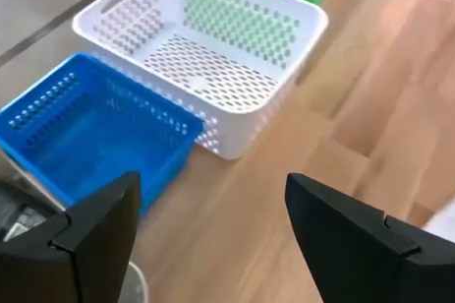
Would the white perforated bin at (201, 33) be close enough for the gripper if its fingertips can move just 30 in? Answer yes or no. yes
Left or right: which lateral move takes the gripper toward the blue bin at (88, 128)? left
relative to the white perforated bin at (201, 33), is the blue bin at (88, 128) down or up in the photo down
